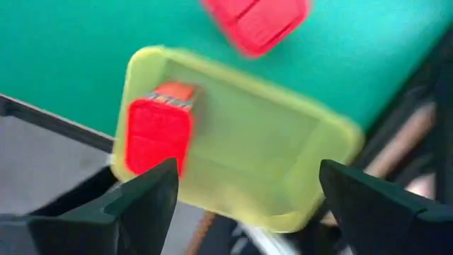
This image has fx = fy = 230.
tool tip to the yellow-green tray @ 283,163 along axis = 13.3 cm
end effector lateral offset to the yellow-green tray @ 283,163 = Right 5.0 cm
